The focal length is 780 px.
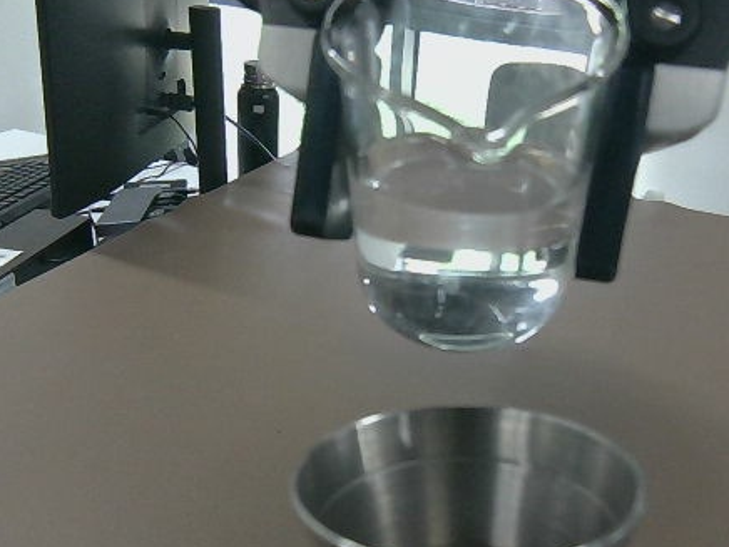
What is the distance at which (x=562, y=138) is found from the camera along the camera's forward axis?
0.133 m

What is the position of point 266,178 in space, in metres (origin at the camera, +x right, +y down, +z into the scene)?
(-0.144, -0.140, 1.167)

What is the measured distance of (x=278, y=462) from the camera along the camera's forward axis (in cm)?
56.8

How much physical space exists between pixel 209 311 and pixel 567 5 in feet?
2.216

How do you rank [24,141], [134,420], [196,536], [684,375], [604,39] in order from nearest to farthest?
[604,39] → [196,536] → [134,420] → [684,375] → [24,141]

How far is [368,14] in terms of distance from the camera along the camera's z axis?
0.135m

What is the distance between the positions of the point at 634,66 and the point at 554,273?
1.56 inches

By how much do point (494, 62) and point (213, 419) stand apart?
52.3 cm

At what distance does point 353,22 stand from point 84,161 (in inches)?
32.80

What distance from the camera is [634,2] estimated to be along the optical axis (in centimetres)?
13.8

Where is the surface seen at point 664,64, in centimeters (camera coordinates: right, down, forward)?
(5.3, -3.7, 13.7)

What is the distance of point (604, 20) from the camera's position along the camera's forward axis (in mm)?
130

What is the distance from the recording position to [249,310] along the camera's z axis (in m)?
0.782

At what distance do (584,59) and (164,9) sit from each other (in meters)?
1.037

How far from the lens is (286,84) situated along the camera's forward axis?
0.153 m

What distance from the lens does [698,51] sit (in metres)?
0.135

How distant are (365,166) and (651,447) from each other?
0.546 metres

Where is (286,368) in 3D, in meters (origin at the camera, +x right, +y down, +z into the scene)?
(-0.069, 0.085, 0.688)

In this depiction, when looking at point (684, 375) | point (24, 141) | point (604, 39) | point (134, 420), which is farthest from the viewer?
point (24, 141)

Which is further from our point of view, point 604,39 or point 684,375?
point 684,375

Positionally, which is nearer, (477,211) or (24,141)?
(477,211)

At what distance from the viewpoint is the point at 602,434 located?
62.5 cm
